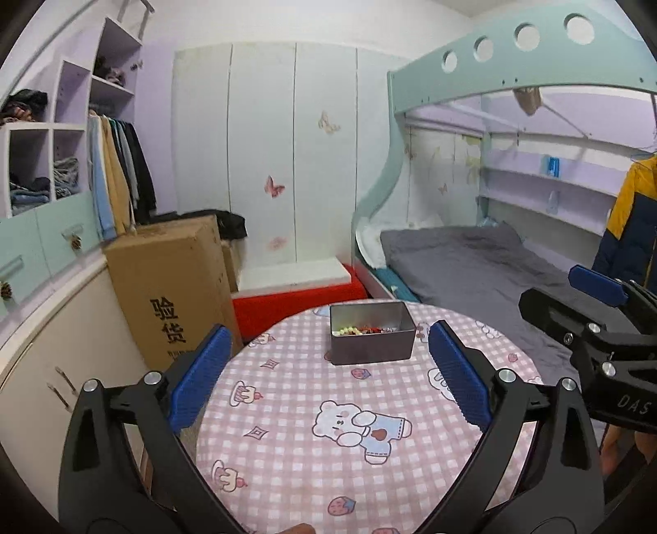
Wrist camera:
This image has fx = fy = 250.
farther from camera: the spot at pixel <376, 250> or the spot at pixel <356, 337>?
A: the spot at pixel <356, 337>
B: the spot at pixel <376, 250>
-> B
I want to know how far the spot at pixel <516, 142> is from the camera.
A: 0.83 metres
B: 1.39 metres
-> B
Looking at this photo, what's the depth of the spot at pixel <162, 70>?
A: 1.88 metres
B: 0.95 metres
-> B
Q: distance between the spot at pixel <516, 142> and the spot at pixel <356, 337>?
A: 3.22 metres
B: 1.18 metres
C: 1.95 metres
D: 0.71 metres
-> C
